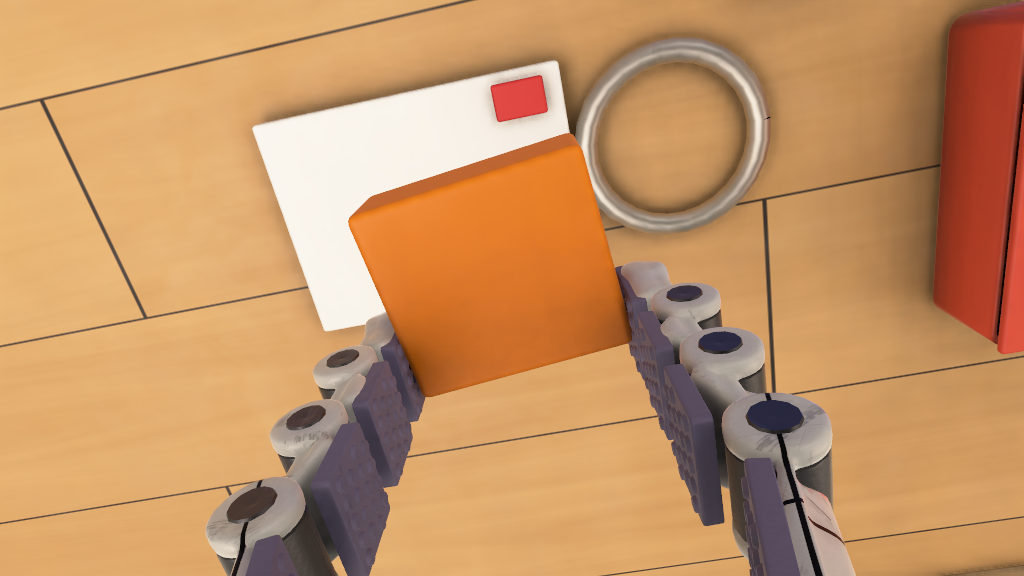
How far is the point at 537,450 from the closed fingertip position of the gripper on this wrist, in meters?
0.263

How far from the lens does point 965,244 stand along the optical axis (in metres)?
0.308

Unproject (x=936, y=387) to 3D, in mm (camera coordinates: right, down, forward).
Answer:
(265, 62, 372)

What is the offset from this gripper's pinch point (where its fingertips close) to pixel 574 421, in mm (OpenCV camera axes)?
(38, 70, 237)

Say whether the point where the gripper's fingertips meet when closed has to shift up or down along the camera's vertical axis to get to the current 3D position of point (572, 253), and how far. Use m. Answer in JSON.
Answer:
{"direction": "up", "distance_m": 0.024}

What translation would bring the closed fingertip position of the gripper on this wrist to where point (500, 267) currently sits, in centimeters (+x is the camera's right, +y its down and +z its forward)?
(-0.5, -2.1, -1.2)

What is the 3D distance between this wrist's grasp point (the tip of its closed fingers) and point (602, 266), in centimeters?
3.1

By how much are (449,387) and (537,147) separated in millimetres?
62

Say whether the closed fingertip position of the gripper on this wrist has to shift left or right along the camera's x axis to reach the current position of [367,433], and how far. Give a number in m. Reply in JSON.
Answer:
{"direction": "left", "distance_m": 0.032}

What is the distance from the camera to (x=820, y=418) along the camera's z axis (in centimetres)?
8.5

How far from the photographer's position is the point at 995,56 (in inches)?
10.46

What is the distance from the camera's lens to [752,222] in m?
0.334

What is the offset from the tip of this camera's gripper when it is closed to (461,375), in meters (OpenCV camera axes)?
(-0.015, 0.005, -0.001)

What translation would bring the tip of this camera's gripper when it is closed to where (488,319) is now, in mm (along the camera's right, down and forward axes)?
(-8, -9, -7)

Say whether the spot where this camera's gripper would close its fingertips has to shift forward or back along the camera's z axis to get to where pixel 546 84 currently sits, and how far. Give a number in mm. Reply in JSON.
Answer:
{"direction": "forward", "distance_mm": 147}

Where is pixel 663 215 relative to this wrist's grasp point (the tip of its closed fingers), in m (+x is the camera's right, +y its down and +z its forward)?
(0.081, -0.056, 0.177)

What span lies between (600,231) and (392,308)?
2.04 inches

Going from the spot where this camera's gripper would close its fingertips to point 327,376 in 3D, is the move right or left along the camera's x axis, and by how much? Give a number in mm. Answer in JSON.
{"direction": "left", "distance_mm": 43}

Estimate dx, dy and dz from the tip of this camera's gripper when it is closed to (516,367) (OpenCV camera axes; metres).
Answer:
(-0.001, 0.003, -0.002)

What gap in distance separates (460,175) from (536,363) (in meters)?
0.049
